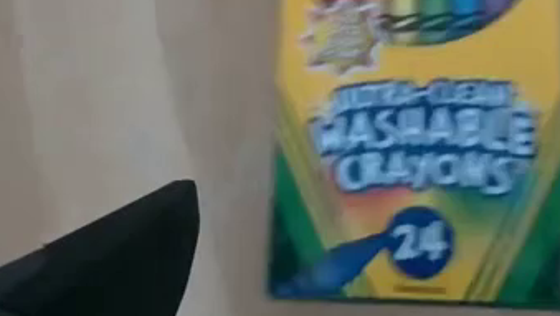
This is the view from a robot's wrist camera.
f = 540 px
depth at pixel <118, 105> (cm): 17.4
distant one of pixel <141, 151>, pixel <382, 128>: pixel <141, 151>
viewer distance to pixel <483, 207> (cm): 11.8
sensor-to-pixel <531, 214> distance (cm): 11.5
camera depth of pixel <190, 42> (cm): 17.2
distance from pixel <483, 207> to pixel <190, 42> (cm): 10.4
